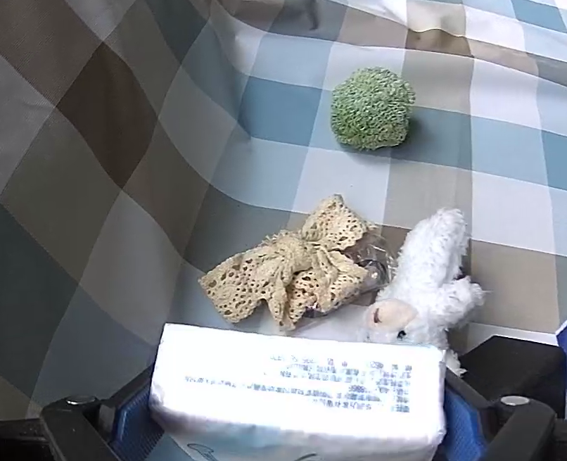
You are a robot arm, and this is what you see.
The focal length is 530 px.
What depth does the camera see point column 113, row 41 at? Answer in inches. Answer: about 10.8 in
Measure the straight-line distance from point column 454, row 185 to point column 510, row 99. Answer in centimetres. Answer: about 11.6 cm
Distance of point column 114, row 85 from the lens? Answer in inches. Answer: about 10.7 in
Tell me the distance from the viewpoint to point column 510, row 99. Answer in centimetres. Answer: about 40.3 cm
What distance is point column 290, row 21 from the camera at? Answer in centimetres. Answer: about 44.8 cm
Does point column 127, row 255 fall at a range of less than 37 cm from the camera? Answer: yes
